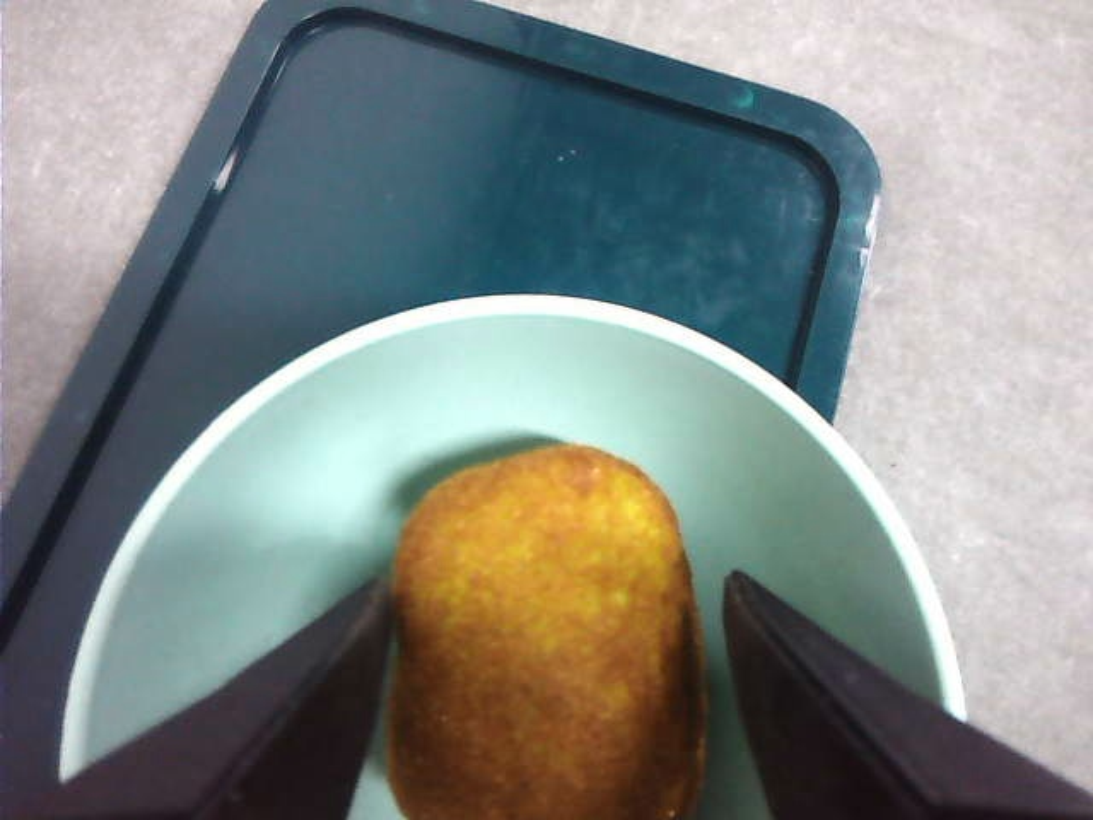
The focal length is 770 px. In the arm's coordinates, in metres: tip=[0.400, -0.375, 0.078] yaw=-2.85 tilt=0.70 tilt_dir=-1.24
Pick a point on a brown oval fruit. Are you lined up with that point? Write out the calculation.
Brown oval fruit: pixel (549, 651)
Going straight down, the gripper lands at: (565, 597)
Offset right in the image: about -0.002 m
Offset up in the image: about -0.008 m
Image right, in the arm's axes = (cos(yaw), sin(yaw)) = (cos(-2.85), sin(-2.85)) = (-0.958, -0.287)
Image up, in the arm's axes = (-sin(yaw), cos(yaw)) = (0.287, -0.958)
Move = offset right * image right + offset up * image up = -0.002 * (-0.958, -0.287) + (-0.008) * (0.287, -0.958) = (0.000, 0.008) m
Target = tip + move = (0.400, -0.375) + (0.000, 0.008) = (0.400, -0.367) m
Length of the move = sqrt(0.000^2 + 0.008^2) = 0.008 m
Lined up (within 0.02 m)? 0.008 < 0.02, so yes
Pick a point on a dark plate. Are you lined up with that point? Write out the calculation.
Dark plate: pixel (513, 188)
Going straight down, the gripper lands at: (565, 597)
Offset right in the image: about -0.013 m
Offset up in the image: about 0.105 m
Image right, in the arm's axes = (cos(yaw), sin(yaw)) = (cos(-2.85), sin(-2.85)) = (-0.958, -0.287)
Image up, in the arm's axes = (-sin(yaw), cos(yaw)) = (0.287, -0.958)
Move = offset right * image right + offset up * image up = -0.013 * (-0.958, -0.287) + 0.105 * (0.287, -0.958) = (0.043, -0.097) m
Target = tip + move = (0.400, -0.375) + (0.043, -0.097) = (0.443, -0.472) m
Length of the move = sqrt(0.043^2 + (-0.097)^2) = 0.106 m
Lined up (within 0.02 m)? 0.106 >= 0.02, so no
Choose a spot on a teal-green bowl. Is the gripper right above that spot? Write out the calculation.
Teal-green bowl: pixel (274, 494)
Going straight down, the gripper lands at: (565, 597)
Offset right in the image: about -0.047 m
Offset up in the image: about 0.017 m
Image right, in the arm's axes = (cos(yaw), sin(yaw)) = (cos(-2.85), sin(-2.85)) = (-0.958, -0.287)
Image up, in the arm's axes = (-sin(yaw), cos(yaw)) = (0.287, -0.958)
Move = offset right * image right + offset up * image up = -0.047 * (-0.958, -0.287) + 0.017 * (0.287, -0.958) = (0.050, -0.003) m
Target = tip + move = (0.400, -0.375) + (0.050, -0.003) = (0.450, -0.378) m
Length of the move = sqrt(0.050^2 + (-0.003)^2) = 0.050 m
Lined up (within 0.02 m)? 0.050 >= 0.02, so no
